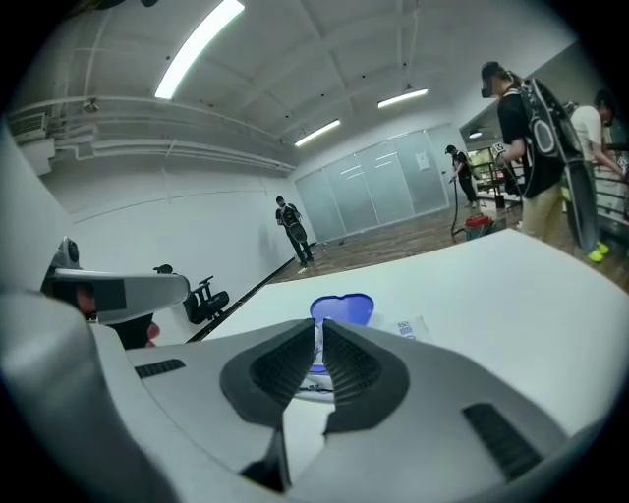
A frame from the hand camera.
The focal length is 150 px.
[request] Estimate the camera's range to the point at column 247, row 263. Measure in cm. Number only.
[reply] 276.9
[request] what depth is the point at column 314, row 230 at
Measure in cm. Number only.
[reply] 493.7
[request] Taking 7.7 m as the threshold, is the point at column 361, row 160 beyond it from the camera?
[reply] No.
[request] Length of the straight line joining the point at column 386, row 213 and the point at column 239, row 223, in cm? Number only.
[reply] 376.5
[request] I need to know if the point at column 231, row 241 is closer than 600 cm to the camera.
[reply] Yes.
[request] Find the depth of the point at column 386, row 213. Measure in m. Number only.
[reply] 3.899
